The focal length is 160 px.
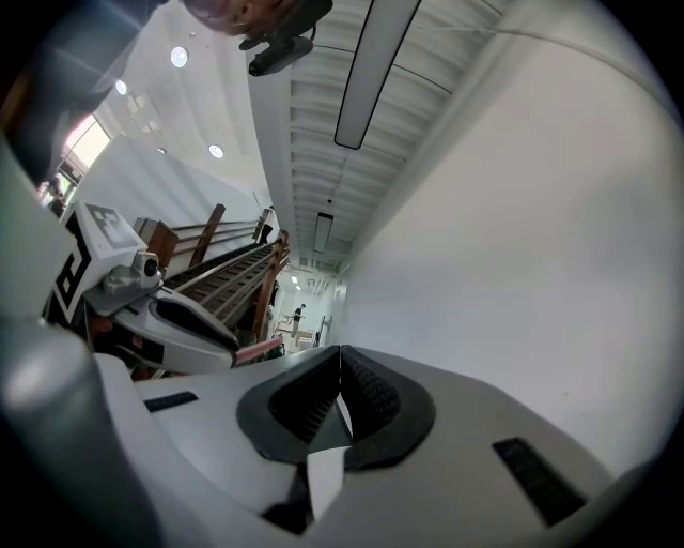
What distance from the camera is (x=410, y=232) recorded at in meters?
1.003

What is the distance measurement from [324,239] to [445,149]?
185.1 centimetres

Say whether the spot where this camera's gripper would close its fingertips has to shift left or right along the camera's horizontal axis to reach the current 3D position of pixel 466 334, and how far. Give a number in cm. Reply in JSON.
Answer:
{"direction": "right", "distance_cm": 43.0}

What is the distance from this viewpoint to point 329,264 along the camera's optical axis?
381.4cm

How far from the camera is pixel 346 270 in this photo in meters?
2.936

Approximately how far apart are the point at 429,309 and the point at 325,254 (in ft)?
9.195

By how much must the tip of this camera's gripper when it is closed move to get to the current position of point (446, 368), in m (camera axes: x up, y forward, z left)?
(-0.314, 0.383, -0.393)

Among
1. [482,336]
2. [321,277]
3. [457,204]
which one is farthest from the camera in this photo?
[321,277]

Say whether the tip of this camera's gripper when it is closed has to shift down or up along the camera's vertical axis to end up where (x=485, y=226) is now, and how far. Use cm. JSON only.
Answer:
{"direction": "up", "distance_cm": 21.0}

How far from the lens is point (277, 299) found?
3585 millimetres

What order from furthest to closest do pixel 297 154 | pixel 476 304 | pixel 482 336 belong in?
pixel 297 154
pixel 476 304
pixel 482 336

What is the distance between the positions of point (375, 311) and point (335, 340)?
1.461m

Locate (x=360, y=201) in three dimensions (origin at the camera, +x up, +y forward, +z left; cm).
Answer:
(85.0, 189.8, -21.8)

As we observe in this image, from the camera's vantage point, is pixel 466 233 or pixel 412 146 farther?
pixel 412 146

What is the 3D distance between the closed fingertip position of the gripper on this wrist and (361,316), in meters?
1.583

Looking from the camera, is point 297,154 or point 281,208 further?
point 281,208

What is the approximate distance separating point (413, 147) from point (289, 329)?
3916mm

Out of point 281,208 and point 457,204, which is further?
point 281,208

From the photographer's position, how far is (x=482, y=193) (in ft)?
1.535

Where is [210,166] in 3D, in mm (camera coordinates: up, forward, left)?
(1795, 2018, 2292)

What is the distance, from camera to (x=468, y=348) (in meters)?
0.429

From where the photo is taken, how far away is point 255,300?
2.297 m

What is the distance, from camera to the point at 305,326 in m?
3.648

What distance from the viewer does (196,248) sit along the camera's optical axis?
2.021m

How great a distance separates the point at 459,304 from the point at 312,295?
137.21 inches

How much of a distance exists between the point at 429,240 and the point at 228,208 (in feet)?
11.056

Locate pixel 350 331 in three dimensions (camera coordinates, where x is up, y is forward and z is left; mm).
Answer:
(-734, 1882, -84)
